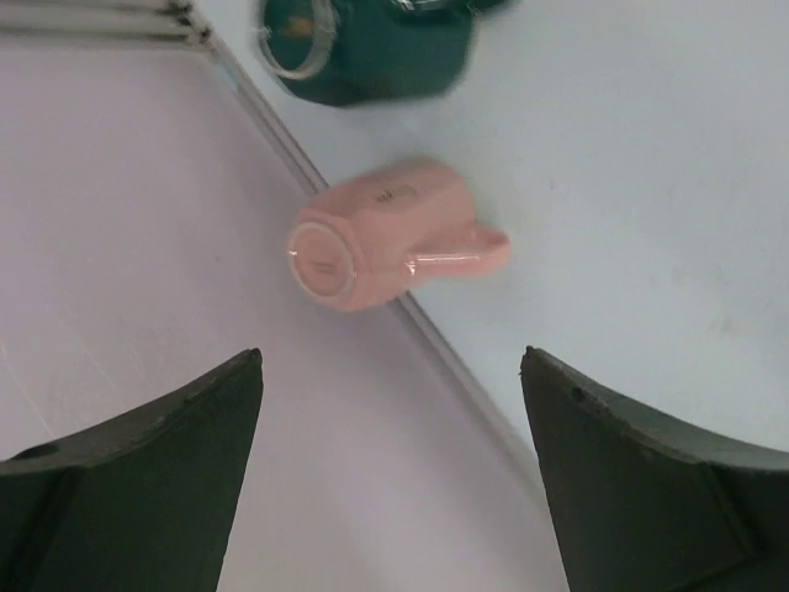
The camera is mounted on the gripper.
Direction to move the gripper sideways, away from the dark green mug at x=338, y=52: right.
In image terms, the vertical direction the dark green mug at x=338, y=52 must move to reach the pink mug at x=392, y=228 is down.
